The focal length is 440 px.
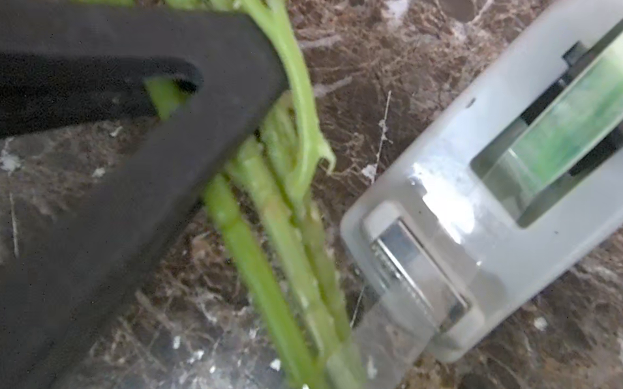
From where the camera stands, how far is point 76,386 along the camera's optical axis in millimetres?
154

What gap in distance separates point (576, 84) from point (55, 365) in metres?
0.099

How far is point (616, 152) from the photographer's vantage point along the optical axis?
9.6cm

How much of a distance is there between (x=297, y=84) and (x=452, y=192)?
5.5 centimetres

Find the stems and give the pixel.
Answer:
[250, 229]

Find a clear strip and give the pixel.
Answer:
(387, 351)

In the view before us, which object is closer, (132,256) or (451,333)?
(132,256)

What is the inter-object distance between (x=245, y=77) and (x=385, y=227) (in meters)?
0.052

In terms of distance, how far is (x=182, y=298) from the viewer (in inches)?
6.03

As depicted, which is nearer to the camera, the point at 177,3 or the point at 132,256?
the point at 132,256

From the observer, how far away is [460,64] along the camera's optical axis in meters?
0.151

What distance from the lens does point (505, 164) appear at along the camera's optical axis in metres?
0.100

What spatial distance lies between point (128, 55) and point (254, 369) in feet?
0.335

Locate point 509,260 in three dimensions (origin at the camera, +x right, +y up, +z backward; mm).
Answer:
(53, -17, -110)

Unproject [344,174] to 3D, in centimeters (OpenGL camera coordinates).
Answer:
(1.2, 0.7, -15.1)

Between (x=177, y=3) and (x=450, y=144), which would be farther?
(x=450, y=144)

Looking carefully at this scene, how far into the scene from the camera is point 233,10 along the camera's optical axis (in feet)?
0.273

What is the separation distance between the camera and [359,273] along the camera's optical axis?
5.73 inches

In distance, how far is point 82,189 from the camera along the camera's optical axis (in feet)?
0.533
